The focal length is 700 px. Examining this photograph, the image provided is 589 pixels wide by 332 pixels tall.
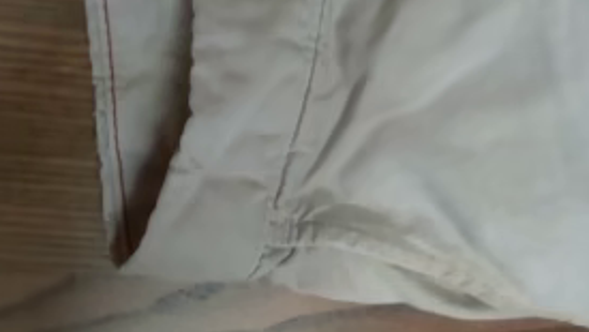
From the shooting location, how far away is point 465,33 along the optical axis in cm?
19.8

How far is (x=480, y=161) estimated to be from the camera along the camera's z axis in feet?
0.68

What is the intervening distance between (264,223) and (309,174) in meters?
0.02

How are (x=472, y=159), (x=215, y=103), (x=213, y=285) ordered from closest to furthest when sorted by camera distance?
(x=215, y=103)
(x=472, y=159)
(x=213, y=285)

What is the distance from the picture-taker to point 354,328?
0.25 metres

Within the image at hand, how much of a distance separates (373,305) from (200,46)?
11.6cm

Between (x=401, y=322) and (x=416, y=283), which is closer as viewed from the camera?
(x=416, y=283)

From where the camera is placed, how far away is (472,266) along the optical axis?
0.22 meters

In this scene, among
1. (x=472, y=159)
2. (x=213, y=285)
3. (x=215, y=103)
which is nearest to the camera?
(x=215, y=103)

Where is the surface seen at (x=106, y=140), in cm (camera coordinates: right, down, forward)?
(-5.9, -0.8, 21.4)

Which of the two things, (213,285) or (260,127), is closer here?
(260,127)

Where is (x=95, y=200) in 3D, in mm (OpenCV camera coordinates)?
(-65, 11, 223)

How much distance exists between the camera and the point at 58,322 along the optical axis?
0.23m

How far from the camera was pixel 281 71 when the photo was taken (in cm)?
19.3

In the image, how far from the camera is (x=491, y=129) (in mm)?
205

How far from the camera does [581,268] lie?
219 mm

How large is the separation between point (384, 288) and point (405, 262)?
0.01 metres

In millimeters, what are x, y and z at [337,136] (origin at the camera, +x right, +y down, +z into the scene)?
(12, -9, 207)

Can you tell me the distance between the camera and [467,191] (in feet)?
0.69

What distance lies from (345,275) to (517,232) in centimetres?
5.3

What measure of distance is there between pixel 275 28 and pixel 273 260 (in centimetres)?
6.9

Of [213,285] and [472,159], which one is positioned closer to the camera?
[472,159]

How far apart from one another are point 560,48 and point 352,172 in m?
0.07
